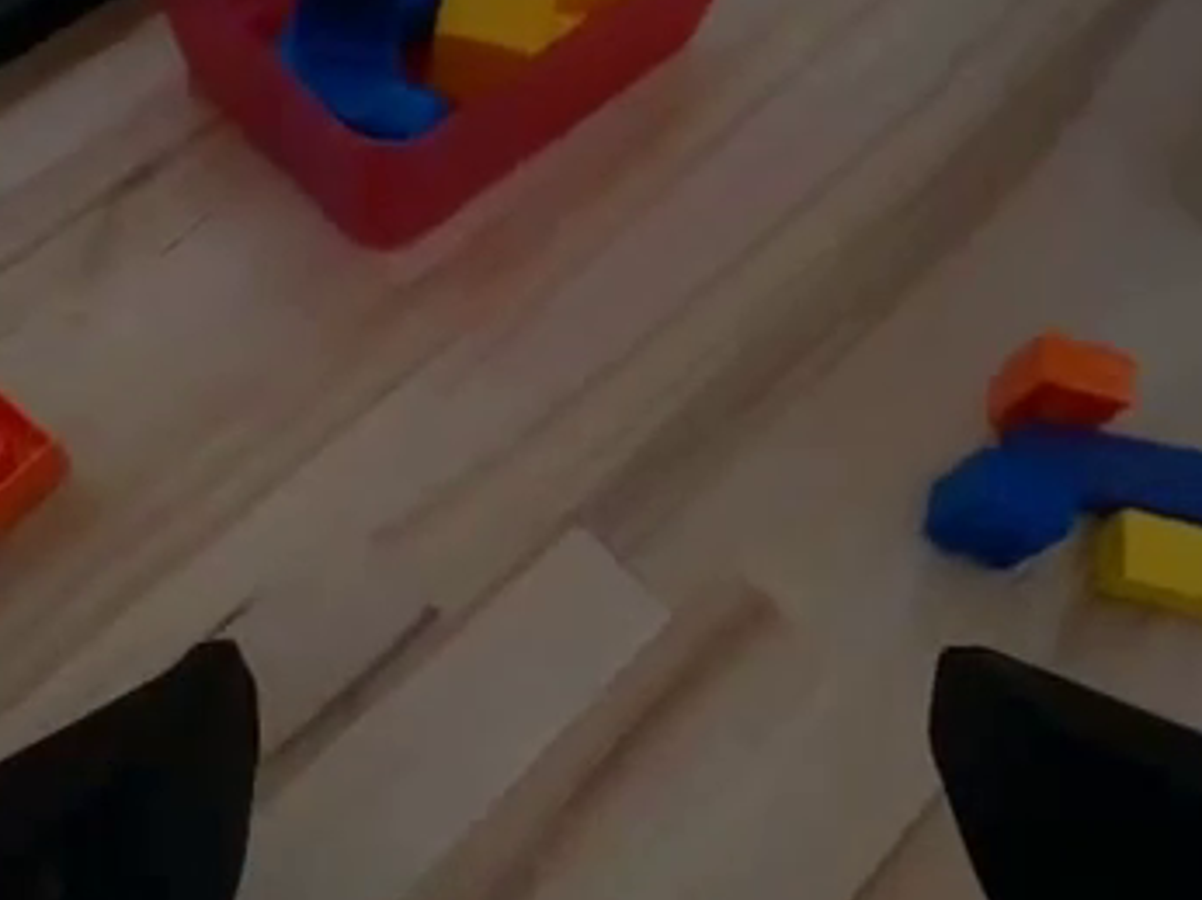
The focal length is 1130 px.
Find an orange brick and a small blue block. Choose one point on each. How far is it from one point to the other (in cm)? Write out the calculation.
Orange brick: pixel (1064, 380), depth ~ 35.7 cm
Small blue block: pixel (1002, 502), depth ~ 33.9 cm
Gap across the image ~ 4.8 cm
Depth gap = 35.7 - 33.9 = 1.8 cm
Total distance = sqrt(gap across the image**2 + depth gap**2) = sqrt(4.8**2 + 1.8**2) = 5.1 cm
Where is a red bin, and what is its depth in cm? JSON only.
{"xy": [213, 8], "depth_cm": 32.7}
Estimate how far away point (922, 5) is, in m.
0.449
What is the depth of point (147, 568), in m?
0.331
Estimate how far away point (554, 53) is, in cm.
33.9
